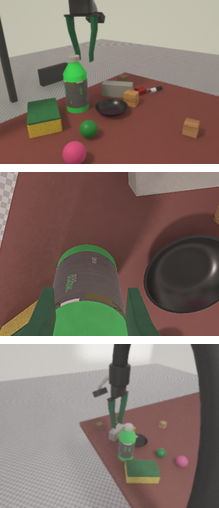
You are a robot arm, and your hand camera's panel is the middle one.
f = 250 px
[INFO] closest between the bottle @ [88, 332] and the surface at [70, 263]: bottle @ [88, 332]
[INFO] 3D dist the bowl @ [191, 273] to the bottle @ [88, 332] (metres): 0.156
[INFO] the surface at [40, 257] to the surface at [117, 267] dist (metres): 0.080
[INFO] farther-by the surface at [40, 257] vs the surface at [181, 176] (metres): 0.069
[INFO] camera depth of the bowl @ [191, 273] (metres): 0.266
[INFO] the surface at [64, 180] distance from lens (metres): 0.217
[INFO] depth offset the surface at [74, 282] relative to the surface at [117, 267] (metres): -0.074
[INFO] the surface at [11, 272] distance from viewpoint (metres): 0.255
